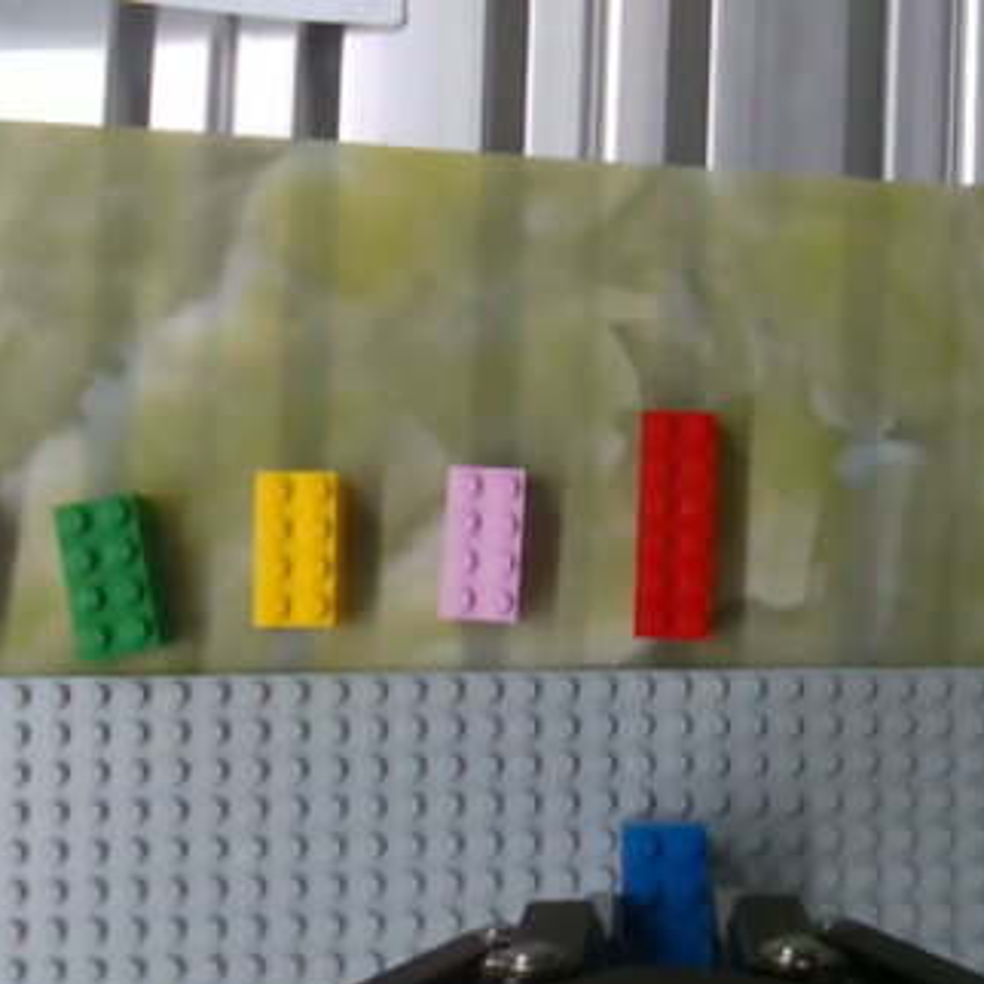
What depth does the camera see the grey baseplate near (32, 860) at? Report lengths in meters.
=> 0.282 meters
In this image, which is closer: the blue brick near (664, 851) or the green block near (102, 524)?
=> the blue brick
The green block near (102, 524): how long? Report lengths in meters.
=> 0.031 meters
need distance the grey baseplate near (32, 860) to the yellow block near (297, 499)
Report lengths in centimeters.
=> 9.1 centimeters
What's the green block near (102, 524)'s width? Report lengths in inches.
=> 0.7 inches
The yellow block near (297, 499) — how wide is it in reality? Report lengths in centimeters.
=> 1.6 centimeters
